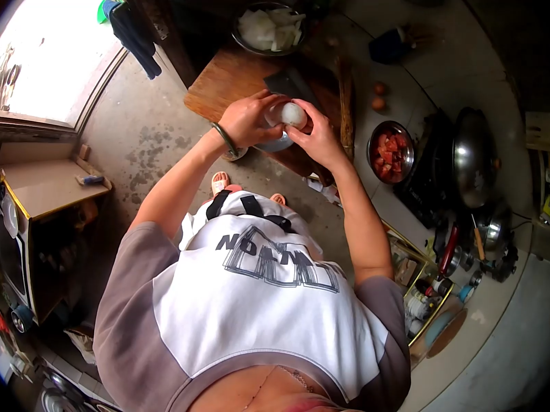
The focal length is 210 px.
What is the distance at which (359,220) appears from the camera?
34.4 cm

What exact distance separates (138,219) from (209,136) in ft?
0.58

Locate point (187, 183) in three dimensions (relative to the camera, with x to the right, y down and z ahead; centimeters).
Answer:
(-13.5, -3.4, 30.4)

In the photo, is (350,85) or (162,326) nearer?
(162,326)

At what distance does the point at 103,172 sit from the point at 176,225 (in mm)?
1384

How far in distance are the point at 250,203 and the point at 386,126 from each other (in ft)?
1.48

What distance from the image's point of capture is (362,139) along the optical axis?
0.60 metres

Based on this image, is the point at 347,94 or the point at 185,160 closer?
the point at 185,160

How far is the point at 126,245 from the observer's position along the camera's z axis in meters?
0.25

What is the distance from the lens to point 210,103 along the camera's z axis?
463mm

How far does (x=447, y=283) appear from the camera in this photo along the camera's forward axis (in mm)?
1169

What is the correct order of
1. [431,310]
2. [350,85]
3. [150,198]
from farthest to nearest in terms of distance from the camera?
[431,310] > [350,85] > [150,198]

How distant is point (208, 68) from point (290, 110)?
11.57 inches

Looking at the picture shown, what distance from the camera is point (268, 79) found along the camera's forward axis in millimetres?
474

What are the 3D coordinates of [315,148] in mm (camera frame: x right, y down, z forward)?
(66, -94, 336)

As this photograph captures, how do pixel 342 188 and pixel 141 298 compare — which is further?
pixel 342 188

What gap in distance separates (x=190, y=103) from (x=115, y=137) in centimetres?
114.4

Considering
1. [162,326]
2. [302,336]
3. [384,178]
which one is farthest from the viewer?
[384,178]

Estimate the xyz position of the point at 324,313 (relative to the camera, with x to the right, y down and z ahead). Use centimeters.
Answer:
(5.2, 11.3, 19.7)

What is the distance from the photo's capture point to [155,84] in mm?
1082

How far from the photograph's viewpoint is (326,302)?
0.667 ft

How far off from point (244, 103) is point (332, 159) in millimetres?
168

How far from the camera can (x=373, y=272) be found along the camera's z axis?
1.140 feet
